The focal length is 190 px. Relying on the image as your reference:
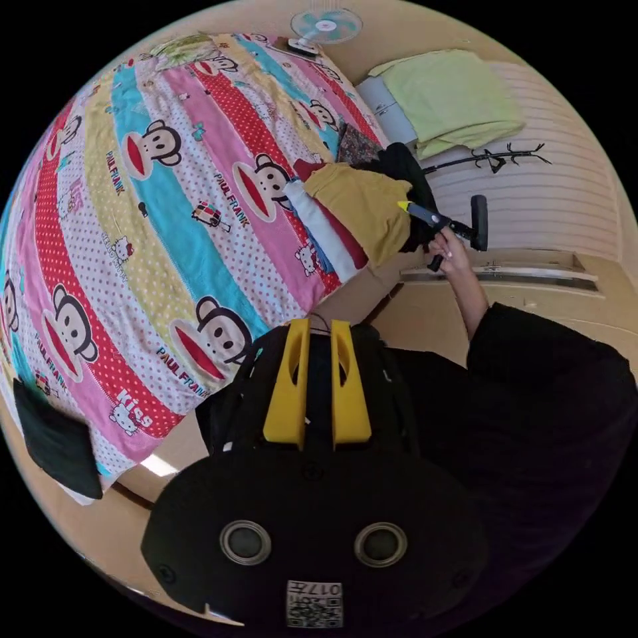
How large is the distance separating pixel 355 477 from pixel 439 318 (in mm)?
1641

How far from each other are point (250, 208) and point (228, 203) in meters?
0.07

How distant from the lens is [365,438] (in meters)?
0.06

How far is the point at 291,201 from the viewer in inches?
18.18

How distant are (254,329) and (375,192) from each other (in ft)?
1.68

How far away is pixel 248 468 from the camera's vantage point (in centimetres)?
4.5

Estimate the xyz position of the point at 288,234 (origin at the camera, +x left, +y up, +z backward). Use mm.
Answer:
(96, 262, -499)

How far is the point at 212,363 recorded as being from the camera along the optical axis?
0.41 m

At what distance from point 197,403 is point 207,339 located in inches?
7.08

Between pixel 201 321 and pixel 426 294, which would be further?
pixel 426 294

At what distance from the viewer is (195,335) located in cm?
38.3

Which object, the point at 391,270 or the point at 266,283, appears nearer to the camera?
the point at 266,283

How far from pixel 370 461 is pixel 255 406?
4.8 centimetres

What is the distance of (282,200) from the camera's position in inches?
18.69

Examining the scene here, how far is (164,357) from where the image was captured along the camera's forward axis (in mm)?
341

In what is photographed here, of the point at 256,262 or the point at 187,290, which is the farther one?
the point at 256,262

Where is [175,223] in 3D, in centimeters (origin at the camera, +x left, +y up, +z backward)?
(35.3, 24.6, -32.6)

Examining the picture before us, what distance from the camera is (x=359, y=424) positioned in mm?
65

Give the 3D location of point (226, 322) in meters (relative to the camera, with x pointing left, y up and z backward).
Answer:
(0.236, 0.007, -0.425)

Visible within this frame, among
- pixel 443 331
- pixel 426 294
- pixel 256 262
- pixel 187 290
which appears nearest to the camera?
pixel 187 290

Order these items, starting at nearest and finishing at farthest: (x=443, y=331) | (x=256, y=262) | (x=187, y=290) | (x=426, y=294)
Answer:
(x=187, y=290) → (x=256, y=262) → (x=443, y=331) → (x=426, y=294)

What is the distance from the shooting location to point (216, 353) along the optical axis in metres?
0.41

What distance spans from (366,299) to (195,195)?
1.53 m
